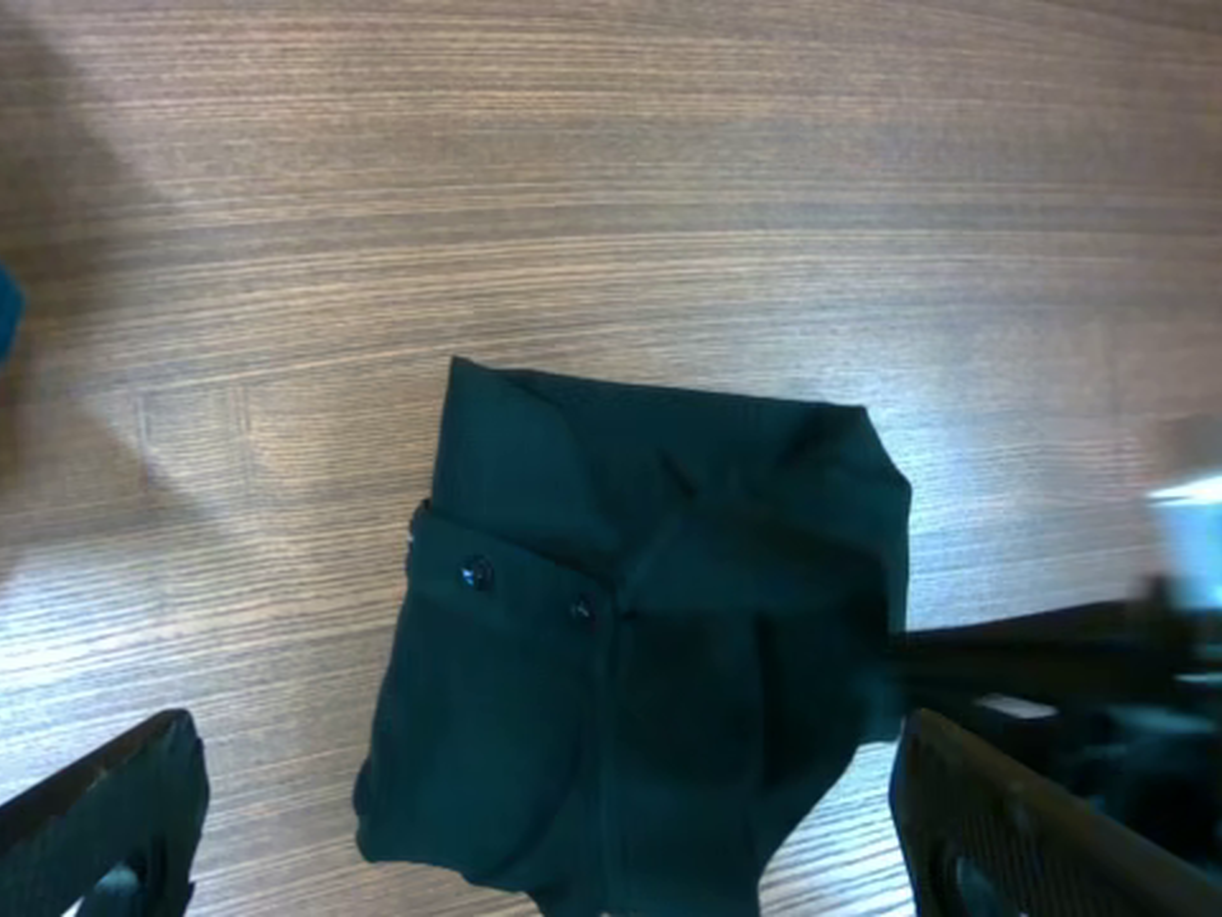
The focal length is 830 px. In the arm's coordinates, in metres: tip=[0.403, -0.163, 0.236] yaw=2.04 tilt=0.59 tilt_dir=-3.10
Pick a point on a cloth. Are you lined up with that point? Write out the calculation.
Cloth: at (653, 607)
Where the gripper would land: (388, 587)
Error right in the image ~ 0.087 m
Error up in the image ~ -0.003 m
Image right, in the arm's axes = (cos(yaw), sin(yaw)) = (cos(2.04), sin(2.04)) = (-0.452, 0.892)
Image up, in the arm's axes = (-sin(yaw), cos(yaw)) = (-0.892, -0.452)
Move = error right * image right + error up * image up = 0.087 * (-0.452, 0.892) + (-0.003) * (-0.892, -0.452) = (-0.037, 0.079) m
Target = tip + move = (0.403, -0.163) + (-0.037, 0.079) = (0.366, -0.084) m
Distance to move = sqrt((-0.037)**2 + 0.079**2) = 0.087 m
Lined up (within 0.02 m)? 0.087 >= 0.02, so no
